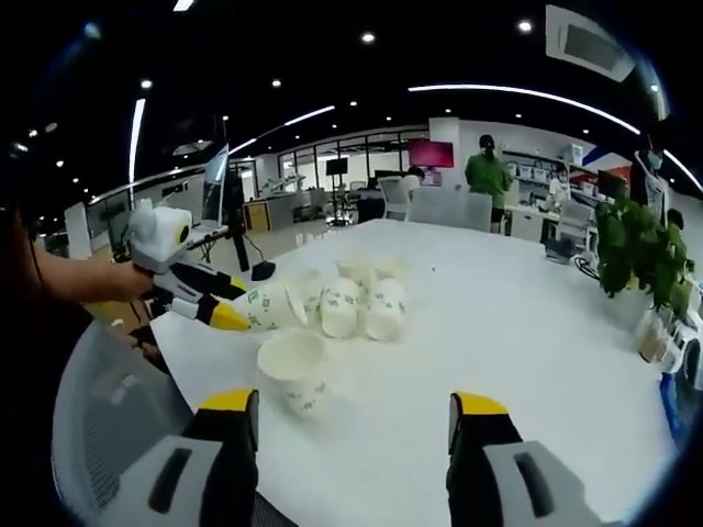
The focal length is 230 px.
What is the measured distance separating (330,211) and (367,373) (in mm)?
5476

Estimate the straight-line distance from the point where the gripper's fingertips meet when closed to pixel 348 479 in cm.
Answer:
14.0

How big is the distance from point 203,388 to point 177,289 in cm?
16.0

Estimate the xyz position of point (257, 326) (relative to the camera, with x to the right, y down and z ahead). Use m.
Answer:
(-0.116, 0.053, 0.265)

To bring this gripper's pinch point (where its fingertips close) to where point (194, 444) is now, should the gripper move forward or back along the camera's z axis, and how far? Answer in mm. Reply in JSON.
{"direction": "back", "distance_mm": 77}

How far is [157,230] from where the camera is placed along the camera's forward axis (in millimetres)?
183

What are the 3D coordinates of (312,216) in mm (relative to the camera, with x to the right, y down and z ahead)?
(-962, -1610, 5404)

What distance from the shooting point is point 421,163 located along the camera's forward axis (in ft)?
8.953

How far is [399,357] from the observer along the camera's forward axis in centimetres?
32.2

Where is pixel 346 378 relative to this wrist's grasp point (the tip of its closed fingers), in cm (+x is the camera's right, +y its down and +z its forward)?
(-1.9, 7.2, 16.6)

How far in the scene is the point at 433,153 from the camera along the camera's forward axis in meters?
2.630

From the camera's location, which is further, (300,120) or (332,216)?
(332,216)

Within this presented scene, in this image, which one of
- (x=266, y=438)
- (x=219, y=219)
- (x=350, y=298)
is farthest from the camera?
(x=219, y=219)

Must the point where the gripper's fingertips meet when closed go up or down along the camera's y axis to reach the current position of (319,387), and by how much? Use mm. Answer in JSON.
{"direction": "down", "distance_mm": 55}

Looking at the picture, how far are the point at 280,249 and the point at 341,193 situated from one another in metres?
2.321

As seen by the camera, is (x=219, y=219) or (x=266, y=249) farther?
(x=266, y=249)

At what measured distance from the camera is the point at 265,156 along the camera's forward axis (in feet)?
16.973

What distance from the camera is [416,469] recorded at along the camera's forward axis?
0.167 metres

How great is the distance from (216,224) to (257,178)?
575.8 centimetres

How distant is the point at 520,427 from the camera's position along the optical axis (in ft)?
0.584

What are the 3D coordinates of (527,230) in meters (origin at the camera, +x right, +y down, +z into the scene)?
(2.031, -0.617, 2.066)

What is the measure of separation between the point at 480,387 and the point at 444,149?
320.5cm

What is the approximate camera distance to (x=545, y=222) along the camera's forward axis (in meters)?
2.010

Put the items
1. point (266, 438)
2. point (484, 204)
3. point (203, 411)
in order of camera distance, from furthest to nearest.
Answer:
1. point (484, 204)
2. point (266, 438)
3. point (203, 411)

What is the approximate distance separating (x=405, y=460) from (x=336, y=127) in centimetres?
640.5

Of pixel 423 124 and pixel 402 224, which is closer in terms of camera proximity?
pixel 402 224

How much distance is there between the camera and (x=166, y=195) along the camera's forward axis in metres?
4.258
